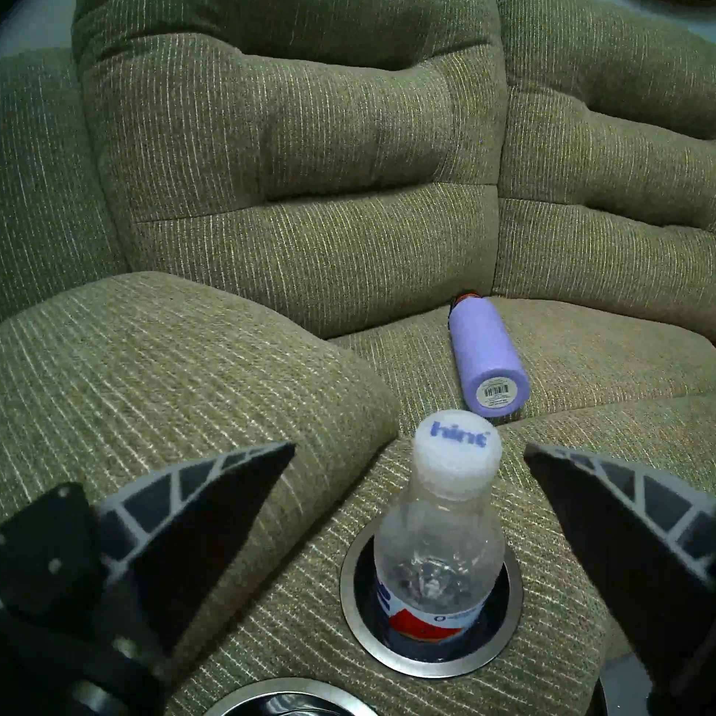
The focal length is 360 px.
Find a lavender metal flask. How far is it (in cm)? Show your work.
Location: (488, 364)
Opposite edges: (455, 362), (515, 349)
Span in pixels = √((515 - 455)² + (362 - 349)²) = 61 px
Physical span ≈ 7.0 cm
Depth = focal length × physical span / span in pixels = 360 × 7.0 / 61 = 41.3 cm
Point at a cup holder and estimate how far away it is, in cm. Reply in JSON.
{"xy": [498, 629], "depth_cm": 17.9}
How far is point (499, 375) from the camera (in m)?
0.372
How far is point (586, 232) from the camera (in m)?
0.685
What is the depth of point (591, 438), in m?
0.379
